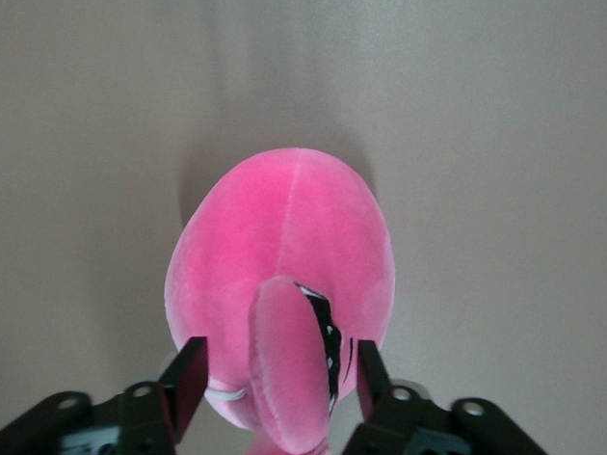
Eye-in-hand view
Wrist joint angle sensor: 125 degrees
1. is the camera less than 100 millimetres away from the spot at <320, 15>
Return JSON.
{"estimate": false}
2. What depth would a depth sensor at the camera report for the spot at <80, 168>? (in millimetres) Return JSON.
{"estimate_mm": 290}
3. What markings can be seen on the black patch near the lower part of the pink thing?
The black patch has small white markings on it.
4. From this vantage point, how far off is the spot at <81, 206>? (in millimetres) Return JSON.
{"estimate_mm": 300}
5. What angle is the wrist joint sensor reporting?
125 degrees
6. How far back is the spot at <342, 22> relative to the toy located at <283, 246>, as seen by the camera? (in millimetres) Return JSON.
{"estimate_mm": 67}
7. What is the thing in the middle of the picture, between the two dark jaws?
A pink plush toy
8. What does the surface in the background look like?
It is a plain, smooth grey surface with soft shadows on it.
